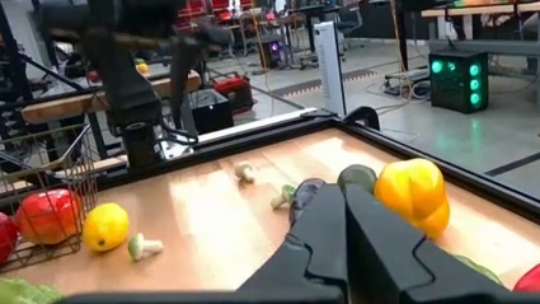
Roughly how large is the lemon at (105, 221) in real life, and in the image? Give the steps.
Real span ≈ 5.7 cm
Edges: (105, 204), (105, 251)
Span in the image = 251 - 204 = 47 px
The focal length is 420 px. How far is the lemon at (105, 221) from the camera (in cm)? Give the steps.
Distance = focal length · real span / span in the image = 420 · 5.7 / 47 = 50.9 cm
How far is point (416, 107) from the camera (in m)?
3.894
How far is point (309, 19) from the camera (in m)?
5.332
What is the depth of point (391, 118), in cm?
366.4
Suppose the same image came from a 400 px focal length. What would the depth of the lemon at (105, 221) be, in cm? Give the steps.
Distance = focal length · real span / span in the image = 400 · 5.7 / 47 = 48.5 cm
